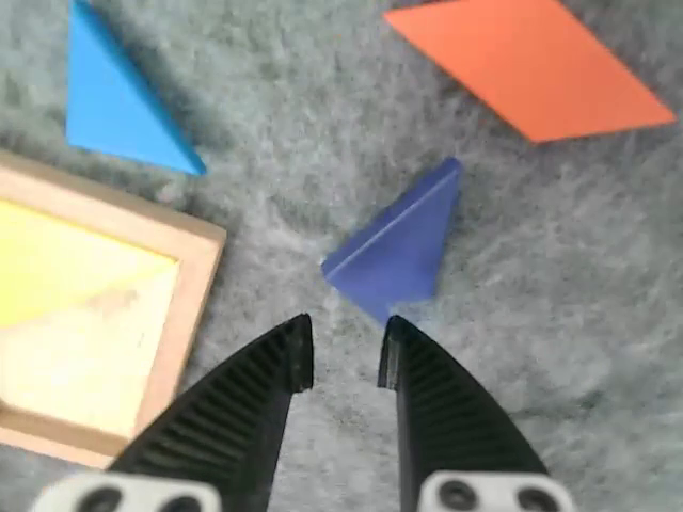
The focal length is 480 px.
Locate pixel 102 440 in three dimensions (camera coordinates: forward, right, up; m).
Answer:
(0.190, -0.098, -0.072)

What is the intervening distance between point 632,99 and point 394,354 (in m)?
0.084

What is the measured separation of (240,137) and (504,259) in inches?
3.41

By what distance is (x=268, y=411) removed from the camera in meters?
0.094

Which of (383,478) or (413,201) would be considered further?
(383,478)

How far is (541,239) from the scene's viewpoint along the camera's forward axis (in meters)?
0.146

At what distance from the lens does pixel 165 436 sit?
8.5cm

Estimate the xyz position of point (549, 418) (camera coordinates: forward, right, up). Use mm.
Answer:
(184, 75, -62)

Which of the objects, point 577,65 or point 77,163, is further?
point 77,163

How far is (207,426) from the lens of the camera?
0.088 m

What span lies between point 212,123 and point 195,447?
84 mm

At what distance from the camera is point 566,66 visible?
113 mm

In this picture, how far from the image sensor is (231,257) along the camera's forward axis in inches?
5.97

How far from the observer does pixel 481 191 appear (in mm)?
138

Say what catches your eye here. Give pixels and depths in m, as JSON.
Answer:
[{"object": "tray", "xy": [193, 288], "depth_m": 0.147}, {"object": "mat", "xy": [267, 170], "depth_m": 0.137}]

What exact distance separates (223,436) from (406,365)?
1.68 inches

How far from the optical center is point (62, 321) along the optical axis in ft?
0.531

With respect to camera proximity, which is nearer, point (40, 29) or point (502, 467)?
point (502, 467)
